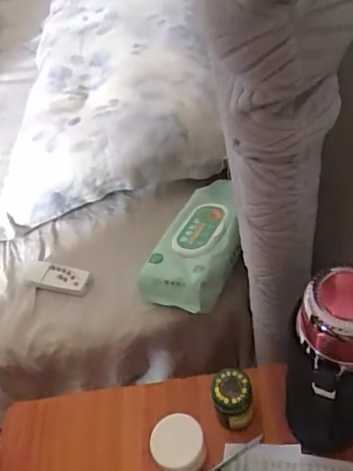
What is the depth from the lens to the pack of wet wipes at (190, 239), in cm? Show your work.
Edges: (230, 179), (167, 306)
Physical span parallel to the image plane ≈ 20.4 cm
Apparent span = √((230 - 167)² + (306 - 179)²) = 142 px
Focal length ≈ 480 px
Depth = focal length · physical span / apparent span = 480 · 20.4 / 142 = 69.0 cm
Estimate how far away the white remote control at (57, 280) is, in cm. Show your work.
Edges: (25, 271), (89, 284)
Physical span parallel to the image plane ≈ 9.8 cm
Apparent span = √((89 - 25)² + (284 - 271)²) = 65 px
Depth = focal length · physical span / apparent span = 480 · 9.8 / 65 = 72.4 cm
